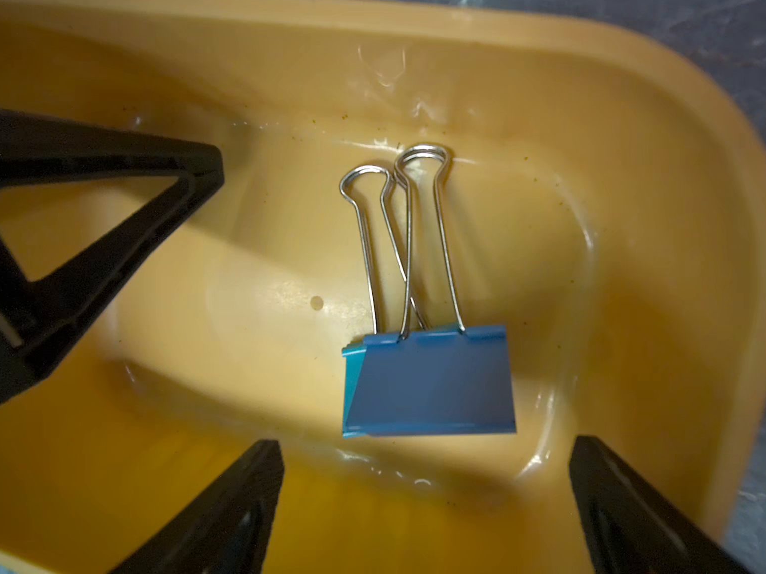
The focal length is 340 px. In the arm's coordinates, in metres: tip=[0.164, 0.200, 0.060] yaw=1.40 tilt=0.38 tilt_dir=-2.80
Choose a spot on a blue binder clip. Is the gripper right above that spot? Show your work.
Blue binder clip: at (431, 383)
Spot straight below the gripper: (446, 380)
Error right in the picture ≈ -0.003 m
Error up in the picture ≈ 0.010 m
Picture right, in the arm's axes = (cos(yaw), sin(yaw)) = (cos(1.40), sin(1.40)) = (0.170, 0.985)
Picture up, in the arm's axes = (-sin(yaw), cos(yaw)) = (-0.985, 0.170)
Move = error right × picture right + error up × picture up = -0.003 × (0.170, 0.985) + 0.010 × (-0.985, 0.170) = (-0.010, -0.001) m
Target = tip + move = (0.164, 0.200) + (-0.010, -0.001) = (0.154, 0.199) m
Length of the move = √((-0.010)² + (-0.001)²) = 0.010 m
Lined up (within 0.02 m)? 0.010 < 0.02, so yes
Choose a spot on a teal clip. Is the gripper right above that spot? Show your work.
Teal clip: at (351, 383)
Spot straight below the gripper: (446, 380)
Error right in the picture ≈ -0.034 m
Error up in the picture ≈ 0.004 m
Picture right, in the arm's axes = (cos(yaw), sin(yaw)) = (cos(1.40), sin(1.40)) = (0.170, 0.985)
Picture up, in the arm's axes = (-sin(yaw), cos(yaw)) = (-0.985, 0.170)
Move = error right × picture right + error up × picture up = -0.034 × (0.170, 0.985) + 0.004 × (-0.985, 0.170) = (-0.010, -0.033) m
Target = tip + move = (0.164, 0.200) + (-0.010, -0.033) = (0.154, 0.167) m
Length of the move = √((-0.010)² + (-0.033)²) = 0.034 m
Lined up (within 0.02 m)? 0.034 ≥ 0.02, so no
